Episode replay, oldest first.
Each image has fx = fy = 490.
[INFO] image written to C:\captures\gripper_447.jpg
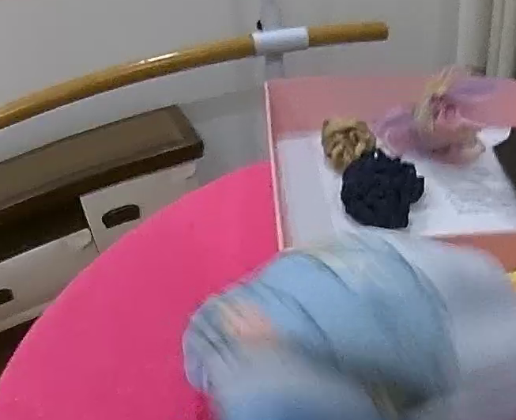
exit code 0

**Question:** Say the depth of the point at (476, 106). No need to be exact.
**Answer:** Approx. 40 cm.

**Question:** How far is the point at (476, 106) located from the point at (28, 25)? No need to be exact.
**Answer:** Approx. 119 cm.

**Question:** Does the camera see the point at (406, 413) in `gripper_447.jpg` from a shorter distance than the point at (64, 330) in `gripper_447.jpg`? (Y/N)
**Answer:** Y.

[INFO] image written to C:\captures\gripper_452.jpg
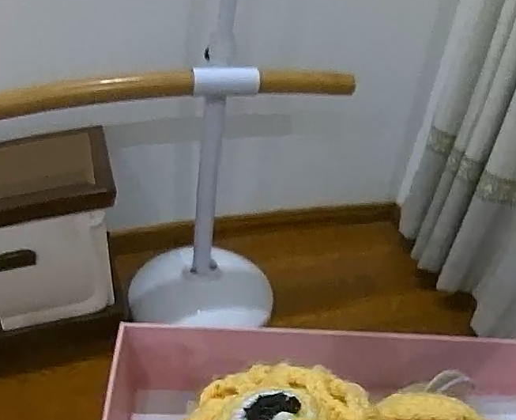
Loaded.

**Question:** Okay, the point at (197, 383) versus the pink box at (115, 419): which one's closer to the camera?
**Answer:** The pink box at (115, 419).

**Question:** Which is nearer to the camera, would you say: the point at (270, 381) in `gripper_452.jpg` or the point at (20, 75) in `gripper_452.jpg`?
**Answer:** The point at (270, 381) in `gripper_452.jpg`.

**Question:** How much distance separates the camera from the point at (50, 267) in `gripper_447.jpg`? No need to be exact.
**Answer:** Approx. 119 cm.

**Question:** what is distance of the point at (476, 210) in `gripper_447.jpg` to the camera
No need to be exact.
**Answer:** Approx. 28 cm.

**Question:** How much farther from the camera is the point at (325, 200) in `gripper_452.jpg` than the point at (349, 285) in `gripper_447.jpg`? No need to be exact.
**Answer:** 156 cm.

